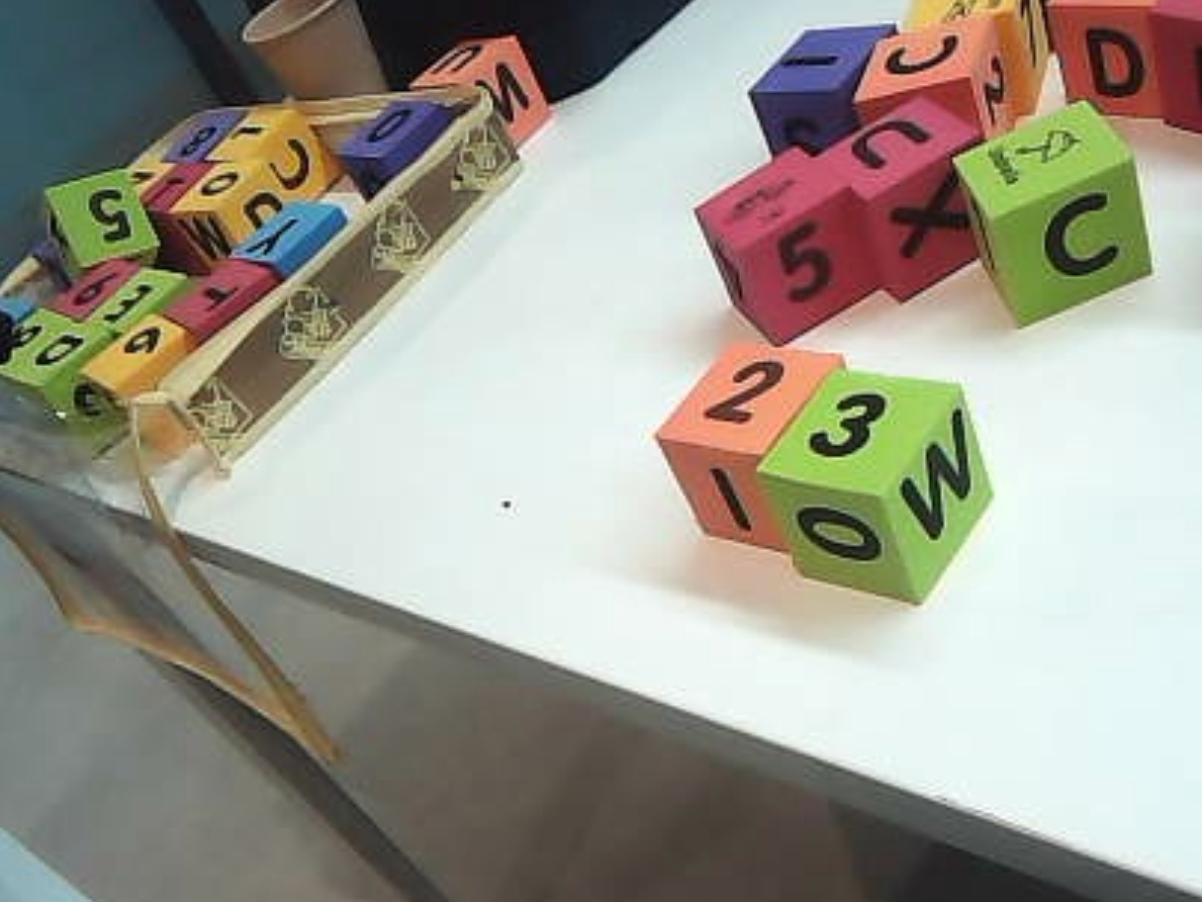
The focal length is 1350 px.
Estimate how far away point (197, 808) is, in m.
1.745
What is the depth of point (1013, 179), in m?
0.486
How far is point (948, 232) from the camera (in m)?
0.534
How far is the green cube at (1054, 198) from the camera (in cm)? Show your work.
Physical size ≈ 6.8 cm
Edge pixels: (1025, 125), (1093, 296)
Size in pixels = sqrt((1093 - 1025)^2 + (296 - 125)^2) = 184 px
Distance from the camera = focal length * physical size / size in pixels = 1350 * 6.8 / 184 = 49.9 cm
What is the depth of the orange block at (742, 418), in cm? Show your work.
Physical size ≈ 7.0 cm
Edge pixels: (708, 533), (765, 346)
Size in pixels = sqrt((765 - 708)^2 + (533 - 346)^2) = 195 px
Distance from the camera = focal length * physical size / size in pixels = 1350 * 7.0 / 195 = 48.5 cm
